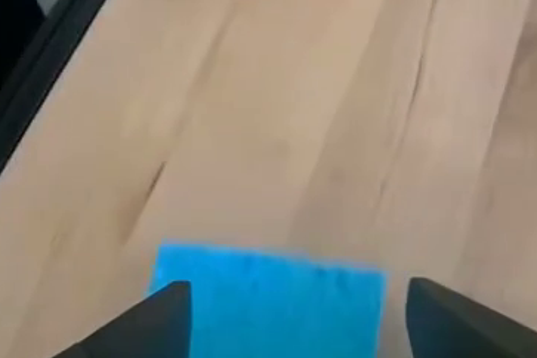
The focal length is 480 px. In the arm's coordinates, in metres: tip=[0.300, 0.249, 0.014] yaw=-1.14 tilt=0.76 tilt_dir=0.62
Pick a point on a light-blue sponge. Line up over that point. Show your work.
Light-blue sponge: at (268, 355)
Where the gripper would land: (308, 309)
Offset right in the picture ≈ -0.010 m
Offset up in the picture ≈ -0.012 m
Picture right, in the arm's axes = (cos(yaw), sin(yaw)) = (cos(-1.14), sin(-1.14)) = (0.418, -0.909)
Picture up, in the arm's axes = (-sin(yaw), cos(yaw)) = (0.909, 0.418)
Move = offset right · picture right + offset up · picture up = -0.010 · (0.418, -0.909) + (-0.012) · (0.909, 0.418) = (-0.015, 0.004) m
New position = tip + move = (0.300, 0.249) + (-0.015, 0.004) = (0.285, 0.253) m
Length of the move = √((-0.015)² + 0.004²) = 0.016 m
Lined up already (within 0.02 m)? 0.016 < 0.02, so yes
